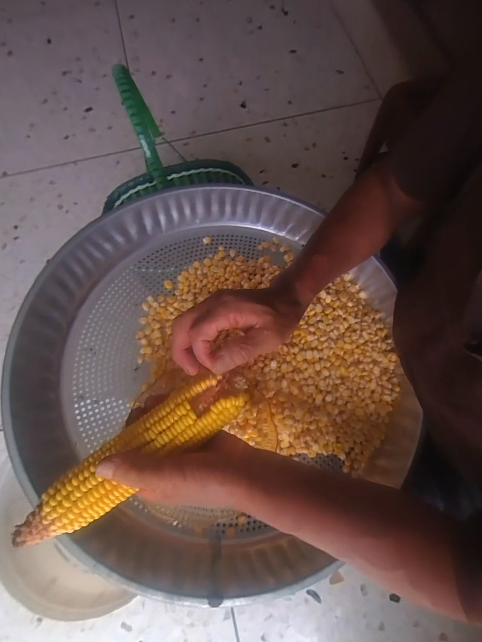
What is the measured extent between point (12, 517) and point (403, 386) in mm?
643

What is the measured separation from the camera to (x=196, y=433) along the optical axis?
0.273m

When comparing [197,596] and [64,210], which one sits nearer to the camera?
[197,596]

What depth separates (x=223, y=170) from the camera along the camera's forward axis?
2.809 ft

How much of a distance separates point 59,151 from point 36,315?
114.0 centimetres

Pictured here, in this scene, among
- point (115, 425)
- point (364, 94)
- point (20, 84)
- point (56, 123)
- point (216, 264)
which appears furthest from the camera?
point (20, 84)

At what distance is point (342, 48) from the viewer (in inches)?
50.36

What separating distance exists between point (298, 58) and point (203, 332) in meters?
1.544

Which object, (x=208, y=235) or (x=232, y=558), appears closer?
(x=232, y=558)

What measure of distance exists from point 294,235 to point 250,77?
3.863 ft

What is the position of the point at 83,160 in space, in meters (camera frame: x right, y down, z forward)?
(-0.586, -0.599, 1.188)

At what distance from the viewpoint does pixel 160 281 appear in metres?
0.444

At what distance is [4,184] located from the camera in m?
1.183

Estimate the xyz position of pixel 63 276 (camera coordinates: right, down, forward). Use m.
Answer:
(-0.221, -0.054, 0.391)

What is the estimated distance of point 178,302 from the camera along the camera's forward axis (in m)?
0.425

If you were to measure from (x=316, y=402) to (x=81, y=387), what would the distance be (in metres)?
0.306

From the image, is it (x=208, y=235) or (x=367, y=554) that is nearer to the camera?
(x=367, y=554)

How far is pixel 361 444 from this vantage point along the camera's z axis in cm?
38.8

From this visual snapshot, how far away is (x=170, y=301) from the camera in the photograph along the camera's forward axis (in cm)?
42.7

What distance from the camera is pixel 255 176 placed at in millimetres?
1089

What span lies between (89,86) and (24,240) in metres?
0.785

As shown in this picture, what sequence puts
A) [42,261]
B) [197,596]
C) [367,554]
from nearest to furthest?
[367,554] → [197,596] → [42,261]

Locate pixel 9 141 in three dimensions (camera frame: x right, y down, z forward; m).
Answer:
(-0.890, -0.691, 1.252)
